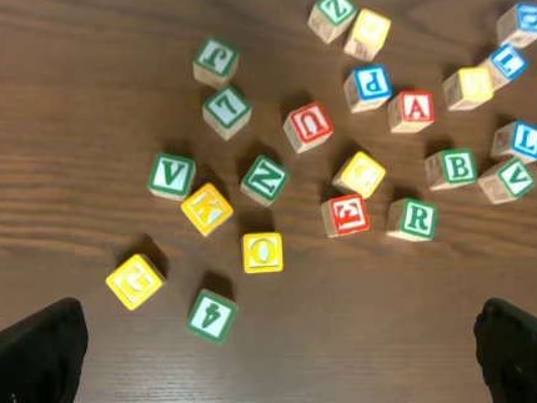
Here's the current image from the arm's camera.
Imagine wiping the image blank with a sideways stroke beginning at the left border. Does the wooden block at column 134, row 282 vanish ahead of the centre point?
yes
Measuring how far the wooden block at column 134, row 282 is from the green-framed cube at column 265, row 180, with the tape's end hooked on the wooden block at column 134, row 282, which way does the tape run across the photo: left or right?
right
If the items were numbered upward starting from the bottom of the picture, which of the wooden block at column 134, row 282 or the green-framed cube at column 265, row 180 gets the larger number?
the green-framed cube
